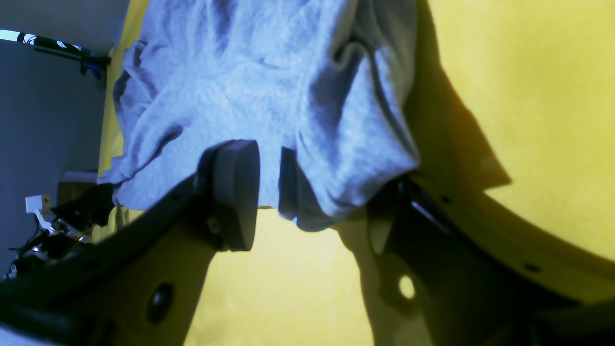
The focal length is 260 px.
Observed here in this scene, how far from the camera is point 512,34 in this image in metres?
0.092

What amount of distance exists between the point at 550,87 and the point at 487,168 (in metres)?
0.031

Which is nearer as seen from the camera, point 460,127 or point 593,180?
point 593,180

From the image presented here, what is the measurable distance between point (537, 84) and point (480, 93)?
0.016 meters

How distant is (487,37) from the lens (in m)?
0.097

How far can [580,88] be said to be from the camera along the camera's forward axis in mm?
78

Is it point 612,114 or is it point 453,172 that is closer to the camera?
point 612,114

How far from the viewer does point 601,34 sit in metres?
0.076

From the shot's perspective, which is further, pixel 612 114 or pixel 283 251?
pixel 283 251

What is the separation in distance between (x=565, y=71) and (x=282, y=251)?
0.151m

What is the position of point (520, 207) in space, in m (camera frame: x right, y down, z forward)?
(0.069, 0.011, 0.086)

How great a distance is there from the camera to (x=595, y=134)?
7.5 centimetres

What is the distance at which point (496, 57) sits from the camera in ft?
0.311

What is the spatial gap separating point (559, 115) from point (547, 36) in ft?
0.090

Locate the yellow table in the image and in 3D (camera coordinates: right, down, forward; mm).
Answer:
(528, 96), at (73, -26, 87)

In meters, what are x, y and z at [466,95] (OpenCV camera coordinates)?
(0.060, -0.030, 0.101)

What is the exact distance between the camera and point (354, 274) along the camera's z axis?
0.130 meters

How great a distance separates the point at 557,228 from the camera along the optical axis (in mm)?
78

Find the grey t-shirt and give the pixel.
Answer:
(269, 96)
